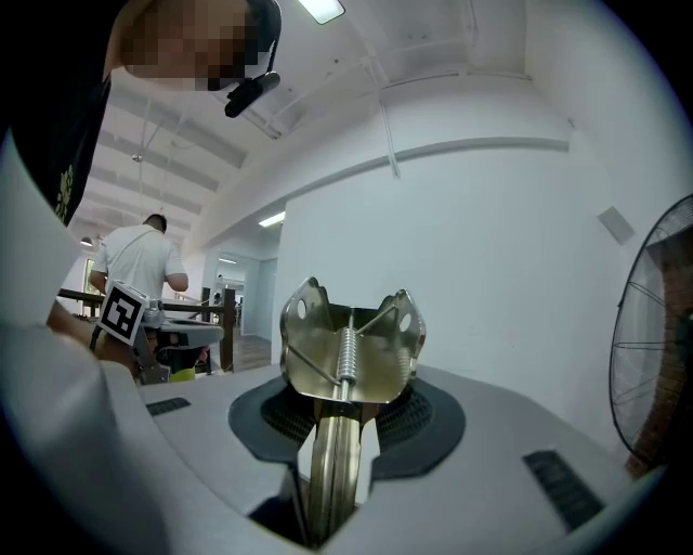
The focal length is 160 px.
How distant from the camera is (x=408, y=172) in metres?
0.878

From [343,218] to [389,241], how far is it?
0.372m

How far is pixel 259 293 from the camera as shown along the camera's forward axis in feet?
15.370

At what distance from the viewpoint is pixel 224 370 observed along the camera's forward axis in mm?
1742

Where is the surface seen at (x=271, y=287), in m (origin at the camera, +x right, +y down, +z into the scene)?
(-2.210, 0.317, 4.401)

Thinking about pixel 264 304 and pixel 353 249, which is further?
pixel 264 304

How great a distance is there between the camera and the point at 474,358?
57.7 centimetres

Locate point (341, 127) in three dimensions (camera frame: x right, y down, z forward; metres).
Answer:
(-0.064, -1.380, 1.196)

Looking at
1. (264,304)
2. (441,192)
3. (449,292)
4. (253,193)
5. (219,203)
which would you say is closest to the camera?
(449,292)

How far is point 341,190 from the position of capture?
1113 millimetres

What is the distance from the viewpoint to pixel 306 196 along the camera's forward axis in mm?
1295

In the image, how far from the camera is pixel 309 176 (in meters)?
1.257

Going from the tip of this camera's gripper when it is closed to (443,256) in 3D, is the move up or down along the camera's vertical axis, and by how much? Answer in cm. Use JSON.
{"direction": "up", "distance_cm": 15.2}

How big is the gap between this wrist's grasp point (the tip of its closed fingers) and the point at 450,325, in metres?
0.750

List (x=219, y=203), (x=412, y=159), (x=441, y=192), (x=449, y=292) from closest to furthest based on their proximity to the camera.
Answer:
(x=449, y=292) → (x=441, y=192) → (x=412, y=159) → (x=219, y=203)

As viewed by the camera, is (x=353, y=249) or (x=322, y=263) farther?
(x=322, y=263)

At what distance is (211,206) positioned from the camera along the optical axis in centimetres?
313.4

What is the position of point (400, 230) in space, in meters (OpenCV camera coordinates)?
(0.284, -0.255, 0.858)

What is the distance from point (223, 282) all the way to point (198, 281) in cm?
79.7

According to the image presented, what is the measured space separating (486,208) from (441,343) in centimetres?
70.2

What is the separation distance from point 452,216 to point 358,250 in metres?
0.547

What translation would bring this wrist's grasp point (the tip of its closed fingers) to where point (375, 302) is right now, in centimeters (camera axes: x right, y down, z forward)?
(15.0, 8.8, 75.4)

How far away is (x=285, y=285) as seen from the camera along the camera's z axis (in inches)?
48.88

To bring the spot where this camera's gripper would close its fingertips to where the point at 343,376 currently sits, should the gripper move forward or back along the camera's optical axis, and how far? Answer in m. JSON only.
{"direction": "back", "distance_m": 0.026}

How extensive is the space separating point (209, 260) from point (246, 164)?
2749mm

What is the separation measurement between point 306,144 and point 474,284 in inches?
74.65
